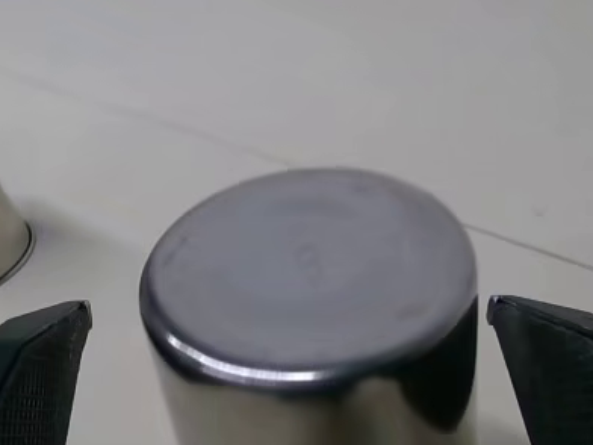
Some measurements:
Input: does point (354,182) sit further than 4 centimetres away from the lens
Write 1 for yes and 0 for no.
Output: 1
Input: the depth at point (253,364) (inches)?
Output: 2.7
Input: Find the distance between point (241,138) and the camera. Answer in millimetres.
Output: 280
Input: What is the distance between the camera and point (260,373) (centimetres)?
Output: 6.7
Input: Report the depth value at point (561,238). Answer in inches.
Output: 7.7
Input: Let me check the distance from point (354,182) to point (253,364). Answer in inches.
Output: 1.5
